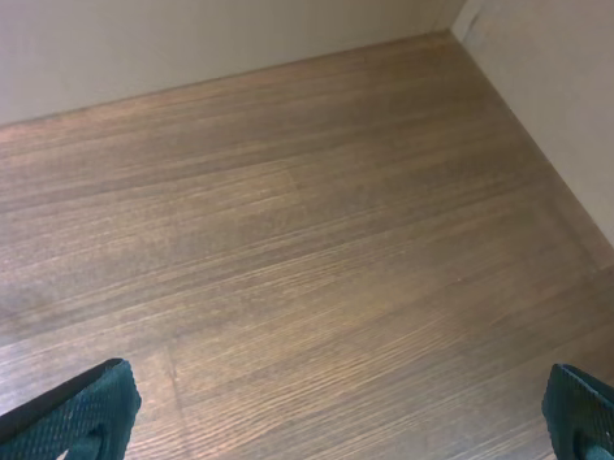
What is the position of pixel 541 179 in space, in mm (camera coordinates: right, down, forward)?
(289, -62, 496)

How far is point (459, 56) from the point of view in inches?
22.79

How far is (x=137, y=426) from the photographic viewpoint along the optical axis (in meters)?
0.352

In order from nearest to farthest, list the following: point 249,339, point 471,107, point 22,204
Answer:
1. point 249,339
2. point 22,204
3. point 471,107

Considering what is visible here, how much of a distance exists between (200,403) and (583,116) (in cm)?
49.6

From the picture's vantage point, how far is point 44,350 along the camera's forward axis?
373 mm

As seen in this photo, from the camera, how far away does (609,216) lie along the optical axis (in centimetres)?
45.9

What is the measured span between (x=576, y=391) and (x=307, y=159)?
0.420m

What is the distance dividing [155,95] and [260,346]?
1.034 ft

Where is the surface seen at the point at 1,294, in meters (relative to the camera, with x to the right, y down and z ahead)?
(-0.268, 0.057, 0.391)

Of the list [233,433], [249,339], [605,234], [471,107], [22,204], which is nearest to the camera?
[233,433]

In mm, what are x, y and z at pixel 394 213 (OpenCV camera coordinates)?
(97, -18, 457)

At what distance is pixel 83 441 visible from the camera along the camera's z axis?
82 millimetres

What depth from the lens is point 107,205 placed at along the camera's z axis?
436 millimetres

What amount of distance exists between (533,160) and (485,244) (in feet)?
0.489

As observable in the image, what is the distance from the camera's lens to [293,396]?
0.369 m

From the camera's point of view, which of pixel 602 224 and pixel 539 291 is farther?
pixel 602 224

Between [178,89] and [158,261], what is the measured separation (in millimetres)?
219

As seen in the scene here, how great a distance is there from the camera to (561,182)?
497 millimetres

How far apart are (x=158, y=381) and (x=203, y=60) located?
1.128 ft

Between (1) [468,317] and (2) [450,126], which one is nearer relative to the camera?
(1) [468,317]

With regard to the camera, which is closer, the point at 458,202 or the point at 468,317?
the point at 468,317

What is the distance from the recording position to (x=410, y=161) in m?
0.491
